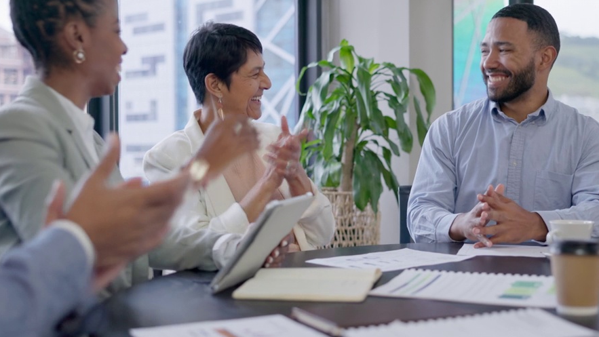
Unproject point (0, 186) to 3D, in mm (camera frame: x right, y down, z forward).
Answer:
(-515, 30, 1239)

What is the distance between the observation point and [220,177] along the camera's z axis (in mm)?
2372

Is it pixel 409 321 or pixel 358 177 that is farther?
pixel 358 177

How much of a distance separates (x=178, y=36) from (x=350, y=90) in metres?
1.08

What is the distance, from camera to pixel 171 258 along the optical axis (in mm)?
1682

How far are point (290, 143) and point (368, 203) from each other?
2099 millimetres

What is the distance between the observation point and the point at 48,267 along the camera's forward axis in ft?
2.62

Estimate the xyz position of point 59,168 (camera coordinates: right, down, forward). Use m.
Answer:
(-0.43, 0.00, 1.28)

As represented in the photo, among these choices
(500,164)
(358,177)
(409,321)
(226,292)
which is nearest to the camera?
(409,321)

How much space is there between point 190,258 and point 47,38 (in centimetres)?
58

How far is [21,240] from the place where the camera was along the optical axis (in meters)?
1.28

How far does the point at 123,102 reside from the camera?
4016 millimetres

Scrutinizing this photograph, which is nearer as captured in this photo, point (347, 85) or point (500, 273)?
point (500, 273)

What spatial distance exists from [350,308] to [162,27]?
3.33m

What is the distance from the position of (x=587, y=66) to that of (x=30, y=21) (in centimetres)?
376

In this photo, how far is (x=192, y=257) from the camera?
167 centimetres

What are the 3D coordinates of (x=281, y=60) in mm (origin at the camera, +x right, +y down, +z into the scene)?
(-125, -741, 4901)

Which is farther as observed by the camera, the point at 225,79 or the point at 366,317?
the point at 225,79

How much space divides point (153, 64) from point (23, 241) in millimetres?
3003

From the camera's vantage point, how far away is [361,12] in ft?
15.5

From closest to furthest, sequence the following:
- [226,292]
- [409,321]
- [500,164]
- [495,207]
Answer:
[409,321]
[226,292]
[495,207]
[500,164]

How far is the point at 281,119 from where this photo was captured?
2136 mm

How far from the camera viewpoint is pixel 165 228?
35.4 inches
